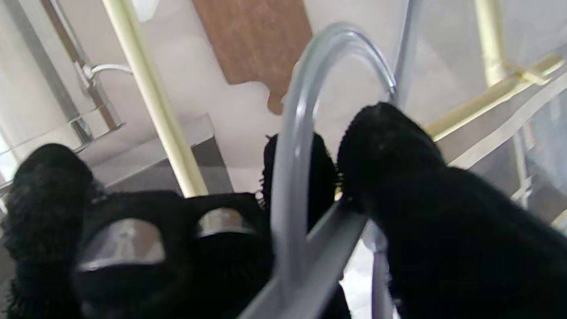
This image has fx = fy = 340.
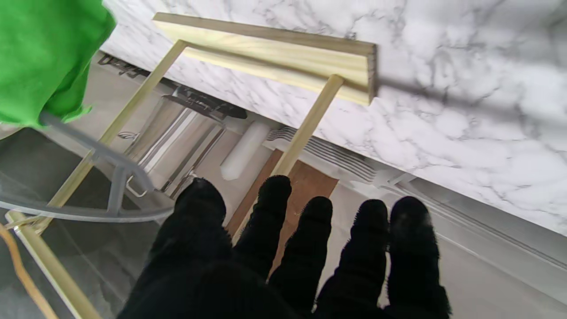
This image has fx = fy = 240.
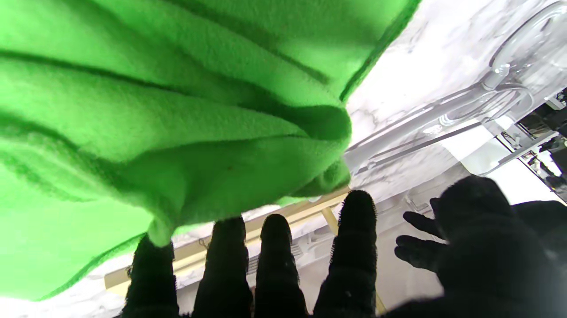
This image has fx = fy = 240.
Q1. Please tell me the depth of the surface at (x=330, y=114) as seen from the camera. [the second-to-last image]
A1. approximately 37.5 centimetres

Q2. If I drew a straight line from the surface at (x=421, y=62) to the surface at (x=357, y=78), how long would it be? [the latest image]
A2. approximately 6.6 centimetres

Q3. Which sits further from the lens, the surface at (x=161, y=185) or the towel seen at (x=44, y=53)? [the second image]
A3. the surface at (x=161, y=185)

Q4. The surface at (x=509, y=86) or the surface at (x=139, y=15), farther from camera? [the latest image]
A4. the surface at (x=509, y=86)

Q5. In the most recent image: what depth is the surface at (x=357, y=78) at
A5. approximately 14.8 centimetres

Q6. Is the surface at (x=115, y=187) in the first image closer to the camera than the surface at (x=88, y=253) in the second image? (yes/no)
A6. yes

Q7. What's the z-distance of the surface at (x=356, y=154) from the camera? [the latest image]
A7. approximately 26.8 centimetres

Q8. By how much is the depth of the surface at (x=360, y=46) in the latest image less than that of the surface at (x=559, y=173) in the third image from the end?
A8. 78.6 centimetres

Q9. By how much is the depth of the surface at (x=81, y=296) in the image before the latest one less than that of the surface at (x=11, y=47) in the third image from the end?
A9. 10.4 centimetres

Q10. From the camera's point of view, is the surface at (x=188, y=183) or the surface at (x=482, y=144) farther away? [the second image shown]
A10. the surface at (x=188, y=183)

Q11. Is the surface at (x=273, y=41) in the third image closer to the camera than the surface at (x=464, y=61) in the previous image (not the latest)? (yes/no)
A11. yes

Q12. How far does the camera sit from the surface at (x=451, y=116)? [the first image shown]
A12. approximately 29.2 centimetres

